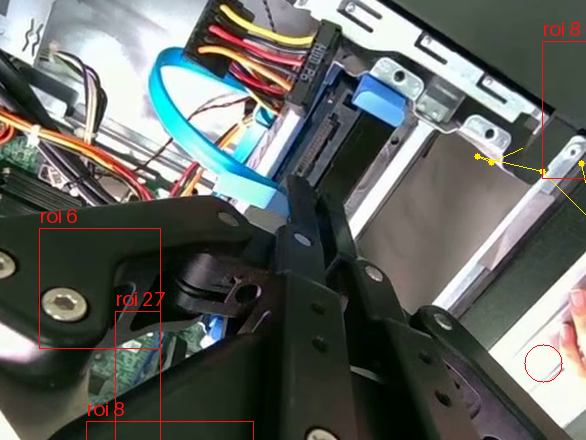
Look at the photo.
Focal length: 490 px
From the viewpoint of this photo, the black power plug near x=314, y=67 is 6.2 in away.
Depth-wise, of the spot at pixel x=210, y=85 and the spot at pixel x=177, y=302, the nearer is the spot at pixel x=177, y=302.
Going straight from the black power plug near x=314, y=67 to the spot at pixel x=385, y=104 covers 1.0 in.
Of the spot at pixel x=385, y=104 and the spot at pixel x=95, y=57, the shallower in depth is the spot at pixel x=385, y=104.
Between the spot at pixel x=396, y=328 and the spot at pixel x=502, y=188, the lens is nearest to the spot at pixel x=396, y=328.
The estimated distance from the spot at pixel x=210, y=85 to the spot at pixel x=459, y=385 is 9.8 in.
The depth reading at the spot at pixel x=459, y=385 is 4.2 in.
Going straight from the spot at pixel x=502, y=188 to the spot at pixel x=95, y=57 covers 9.6 in.
